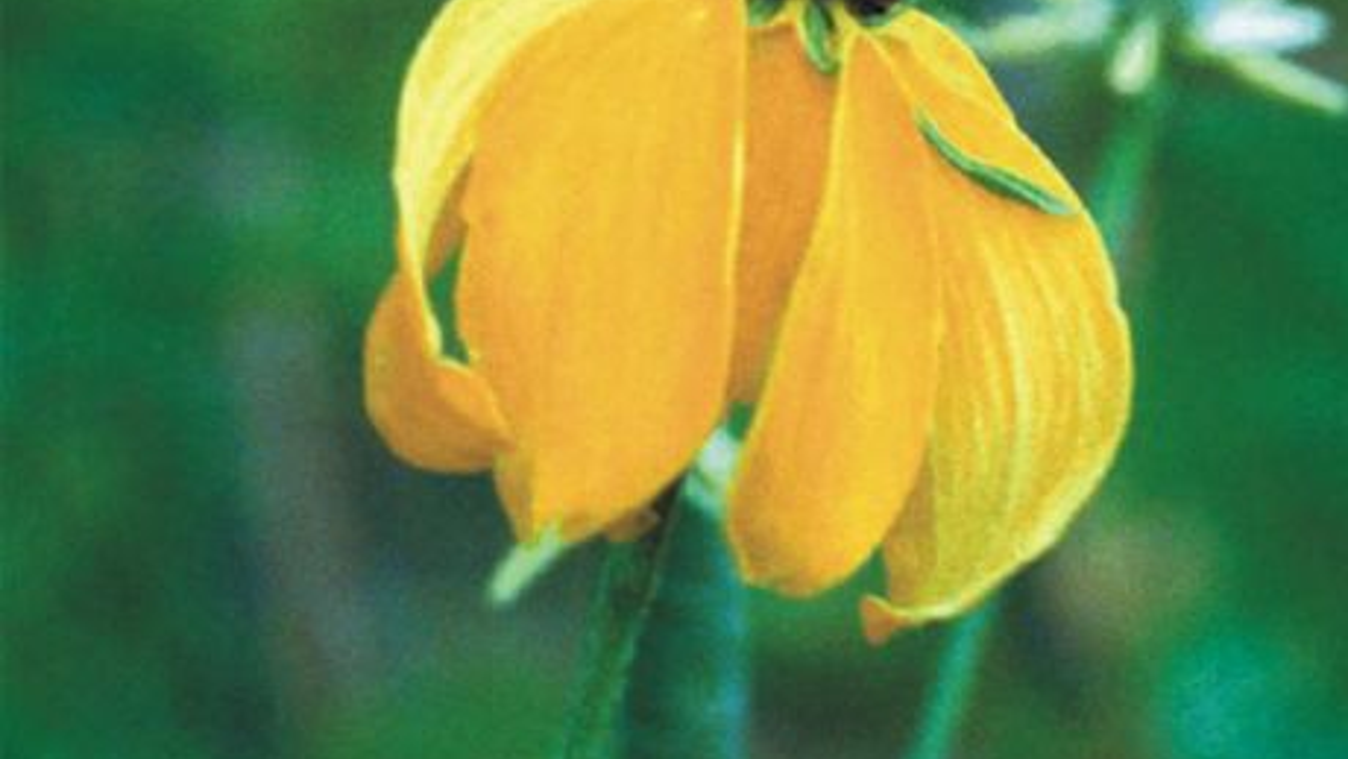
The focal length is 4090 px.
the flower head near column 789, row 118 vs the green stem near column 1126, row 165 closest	flower head
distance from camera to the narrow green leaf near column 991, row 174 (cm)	16.7
